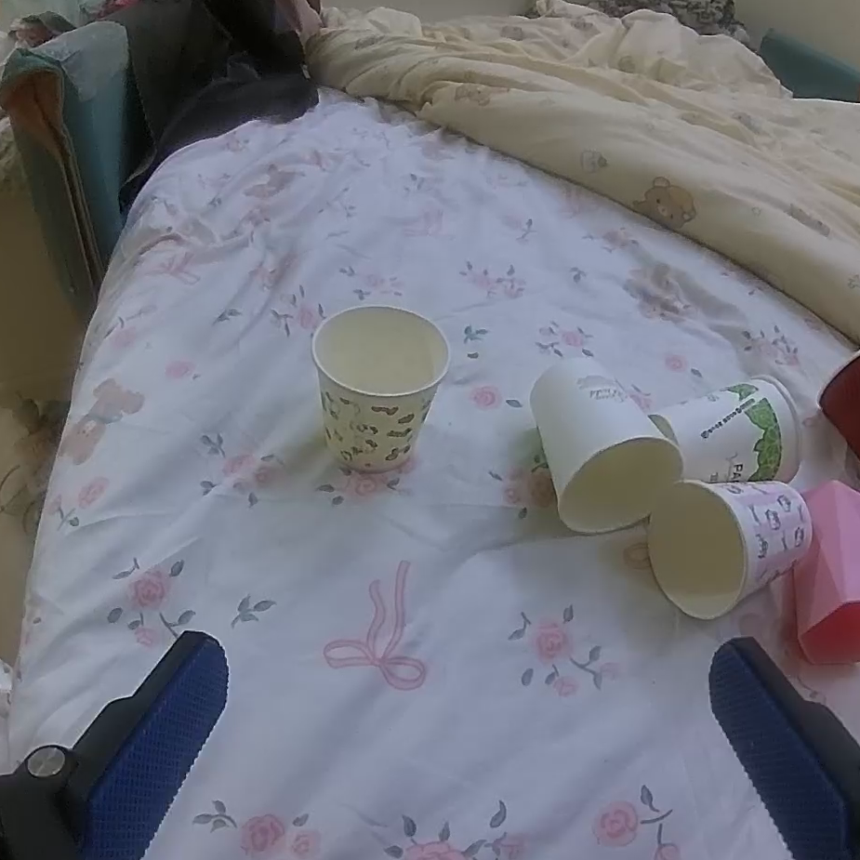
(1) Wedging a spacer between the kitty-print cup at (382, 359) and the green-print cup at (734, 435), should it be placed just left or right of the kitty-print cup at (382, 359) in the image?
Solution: right
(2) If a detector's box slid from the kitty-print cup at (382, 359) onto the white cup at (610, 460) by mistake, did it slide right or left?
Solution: right
